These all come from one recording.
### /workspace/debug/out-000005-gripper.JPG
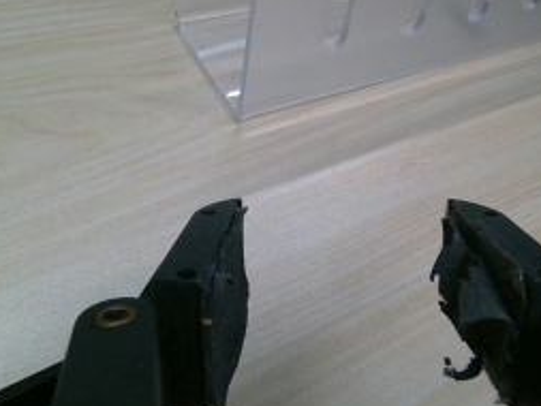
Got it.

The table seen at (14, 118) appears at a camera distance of 0.175 m.
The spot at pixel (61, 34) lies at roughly 0.202 m from the camera.
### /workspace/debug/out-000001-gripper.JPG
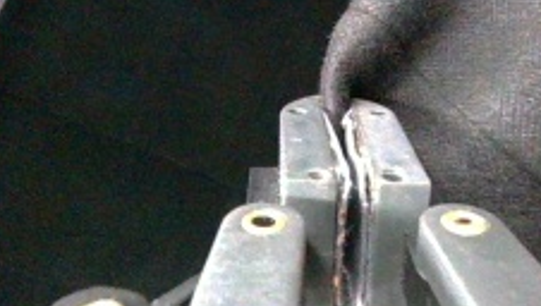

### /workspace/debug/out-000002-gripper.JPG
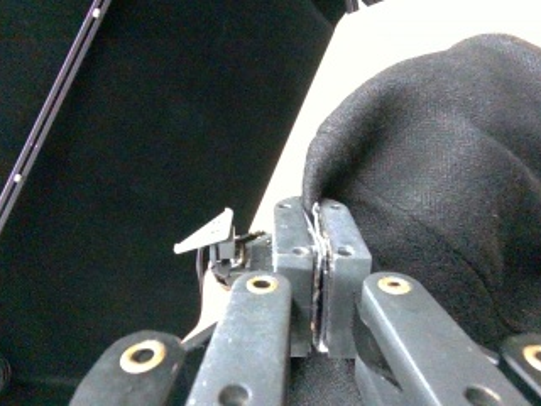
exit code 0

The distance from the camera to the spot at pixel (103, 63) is 1.164 m.
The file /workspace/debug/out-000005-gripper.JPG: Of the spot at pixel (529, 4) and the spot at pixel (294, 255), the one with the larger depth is the spot at pixel (529, 4).
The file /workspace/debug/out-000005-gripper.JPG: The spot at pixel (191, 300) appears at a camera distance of 0.073 m.
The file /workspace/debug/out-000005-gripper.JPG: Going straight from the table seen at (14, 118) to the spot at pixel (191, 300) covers 0.137 m.
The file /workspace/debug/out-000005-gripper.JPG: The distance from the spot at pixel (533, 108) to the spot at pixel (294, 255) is 0.155 m.
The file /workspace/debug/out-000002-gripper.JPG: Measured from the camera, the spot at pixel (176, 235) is 1.409 m away.
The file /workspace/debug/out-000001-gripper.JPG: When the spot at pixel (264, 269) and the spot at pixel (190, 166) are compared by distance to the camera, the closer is the spot at pixel (264, 269).
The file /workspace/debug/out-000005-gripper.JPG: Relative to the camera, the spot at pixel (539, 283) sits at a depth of 0.068 m.
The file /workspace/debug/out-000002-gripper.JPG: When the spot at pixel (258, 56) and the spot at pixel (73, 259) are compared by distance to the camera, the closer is the spot at pixel (73, 259).
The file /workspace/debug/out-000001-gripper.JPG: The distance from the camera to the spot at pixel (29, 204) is 1.190 m.
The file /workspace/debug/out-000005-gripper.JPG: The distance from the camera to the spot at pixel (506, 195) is 0.188 m.
